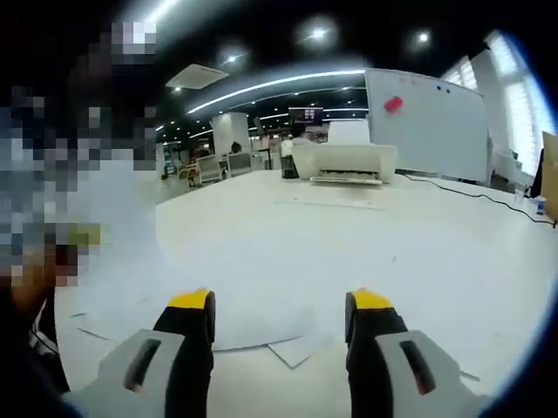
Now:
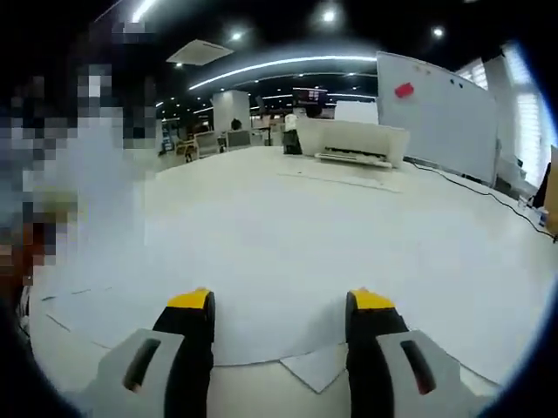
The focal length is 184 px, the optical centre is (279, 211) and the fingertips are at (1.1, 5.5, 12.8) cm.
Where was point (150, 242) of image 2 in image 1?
[166, 264]
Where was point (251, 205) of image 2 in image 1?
[253, 233]
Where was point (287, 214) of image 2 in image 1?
[283, 240]
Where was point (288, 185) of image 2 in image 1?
[285, 212]
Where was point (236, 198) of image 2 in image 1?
[240, 228]
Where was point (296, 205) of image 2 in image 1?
[291, 230]
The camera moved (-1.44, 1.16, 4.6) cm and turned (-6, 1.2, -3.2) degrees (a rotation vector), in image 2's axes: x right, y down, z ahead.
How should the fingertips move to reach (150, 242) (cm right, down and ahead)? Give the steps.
In image 1: (166, 264)
Lens distortion: too large to triangulate
Estimated depth ≈ 18.0 cm
Right of the camera ≈ -15.6 cm
Down from the camera ≈ 3.7 cm
Offset = (right, down, depth) − fingertips = (-15.6, 3.7, 18.0) − (1.1, 5.5, 12.8) = (-16.7, -1.8, 5.2) cm
Between the fingers? no
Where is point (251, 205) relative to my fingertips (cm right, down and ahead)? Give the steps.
In image 1: (253, 233)
Lens distortion: small
Without the rotation = (253, 233) rotated by (6, -1.2, 3.2) degrees = (249, 212)
Parallax in y = 212 − 205 = 7 px, too small to triangulate
Estimated depth ≈ 27.5 cm
Right of the camera = (x − centre x) × depth ÷ focal length = (251 − 279) × 27.5 ÷ 184 = -4.2 cm
Down from the camera = (y − centre y) × depth ÷ focal length = (205 − 211) × 27.5 ÷ 184 = -0.9 cm
Offset = (right, down, depth) − fingertips = (-4.2, -0.9, 27.5) − (1.1, 5.5, 12.8) = (-5.3, -6.4, 14.7) cm
Between the fingers? no
